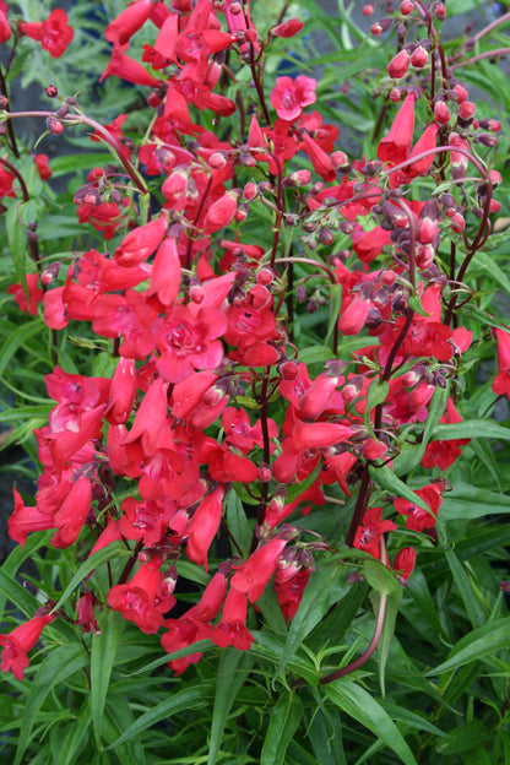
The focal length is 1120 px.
Taking its longest dimension, the flower bell shape at 399,134 measures about 4.0 centimeters.
The breadth of the red flower at 144,597 is about 3.1 centimeters.
Physically, the red bloom at 204,526 is about 3.9 centimeters in length.
From where the picture was taken, the red bloom at 204,526 is about 56.0 centimeters away.
